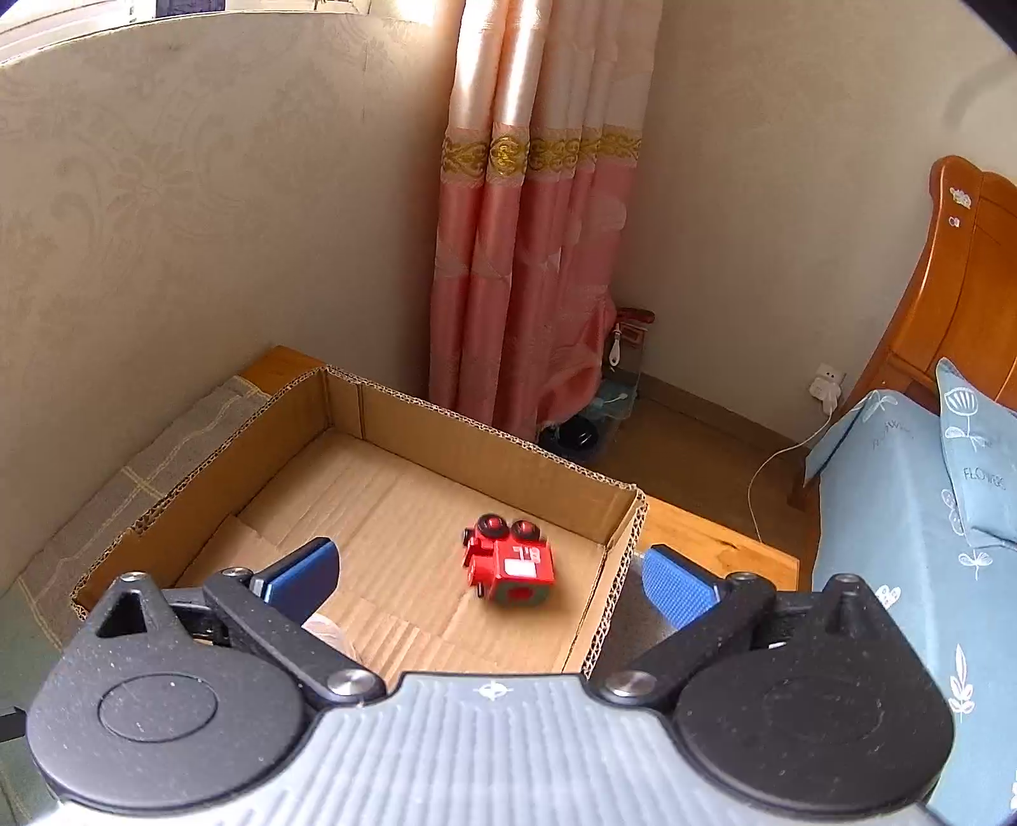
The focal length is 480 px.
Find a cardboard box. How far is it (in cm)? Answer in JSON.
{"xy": [358, 462], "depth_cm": 35.0}
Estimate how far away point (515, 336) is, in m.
0.75
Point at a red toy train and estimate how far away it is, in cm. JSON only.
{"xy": [510, 563], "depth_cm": 26.8}
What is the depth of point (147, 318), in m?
0.31
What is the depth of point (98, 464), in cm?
30.4
